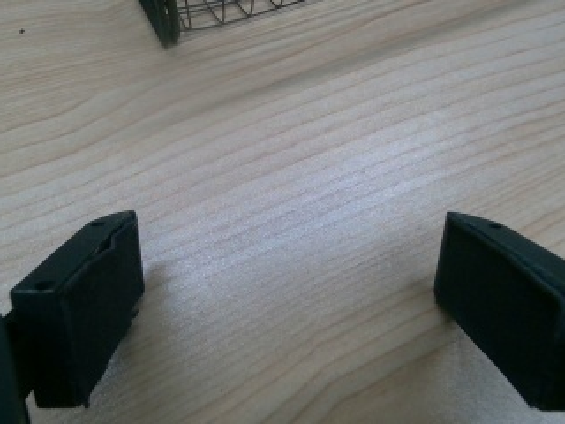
| larger camera distance the spot at (135,324) or the spot at (530,336) | The spot at (135,324). |
| the spot at (498,387) z distance from camera | 4 inches. |
| more remote of the spot at (48,345) and the spot at (159,170) | The spot at (159,170). |
| viewer distance to the spot at (69,71) | 5 inches. |
| the spot at (502,242) depth estimate | 3 inches. |
| the spot at (135,324) ↔ the spot at (502,242) distance | 3 inches. |
